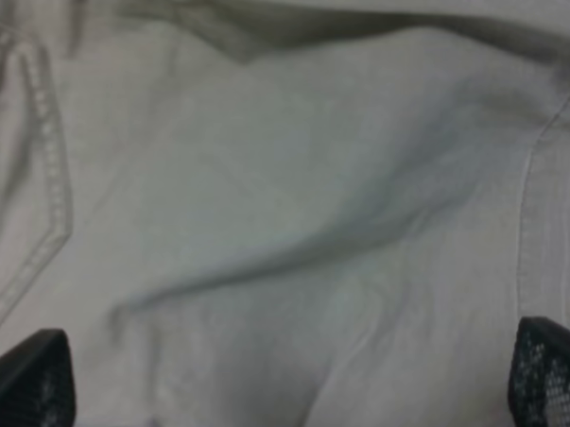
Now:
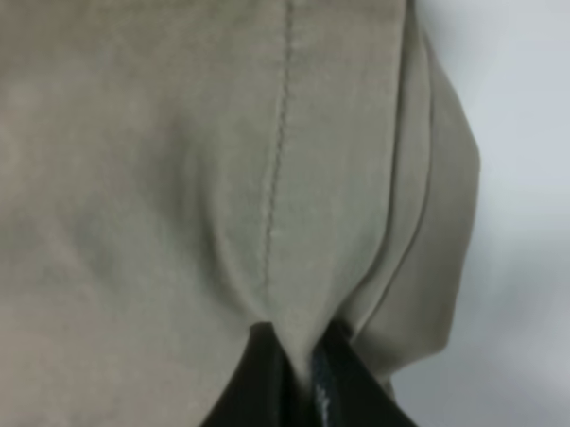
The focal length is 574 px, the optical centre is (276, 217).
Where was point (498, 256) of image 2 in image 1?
out of view
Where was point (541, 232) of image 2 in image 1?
out of view
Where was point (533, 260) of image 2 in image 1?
out of view
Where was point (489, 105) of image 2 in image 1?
out of view
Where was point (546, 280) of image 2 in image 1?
out of view
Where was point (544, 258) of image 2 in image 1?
out of view
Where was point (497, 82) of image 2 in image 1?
out of view
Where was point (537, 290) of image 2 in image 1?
out of view
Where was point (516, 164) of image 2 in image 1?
out of view
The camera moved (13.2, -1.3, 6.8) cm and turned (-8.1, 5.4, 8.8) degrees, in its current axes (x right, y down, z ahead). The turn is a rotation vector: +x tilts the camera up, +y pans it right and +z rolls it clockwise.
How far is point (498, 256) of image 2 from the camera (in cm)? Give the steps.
Same point in image 1: out of view, so can't triangulate
Depth ≈ 23.3 cm
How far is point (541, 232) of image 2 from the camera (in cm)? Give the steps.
Same point in image 1: out of view, so can't triangulate
Depth ≈ 23.4 cm
